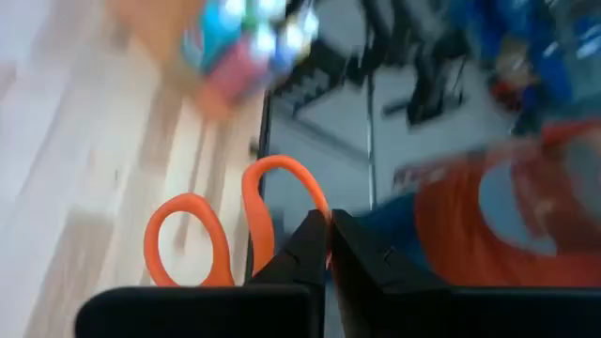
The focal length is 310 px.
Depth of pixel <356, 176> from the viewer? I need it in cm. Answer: Along the camera's viewing axis, pixel <356, 176> is 199.8 centimeters out.
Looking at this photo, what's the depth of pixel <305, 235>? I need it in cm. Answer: The photo places pixel <305, 235> at a depth of 8.4 centimeters.
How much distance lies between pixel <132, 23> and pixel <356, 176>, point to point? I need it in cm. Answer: The actual distance between pixel <132, 23> and pixel <356, 176> is close to 168.5 centimeters.
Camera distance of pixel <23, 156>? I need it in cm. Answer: The depth of pixel <23, 156> is 32.0 centimeters.
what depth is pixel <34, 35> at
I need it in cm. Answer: In this image, the depth of pixel <34, 35> is roughly 35.8 centimeters.
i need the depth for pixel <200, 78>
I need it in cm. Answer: Relative to the camera, pixel <200, 78> sits at a depth of 43.5 centimeters.
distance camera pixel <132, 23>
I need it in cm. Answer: Measured from the camera, pixel <132, 23> is 44.3 centimeters away.
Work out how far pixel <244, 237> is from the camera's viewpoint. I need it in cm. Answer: Along the camera's viewing axis, pixel <244, 237> is 47.1 centimeters out.
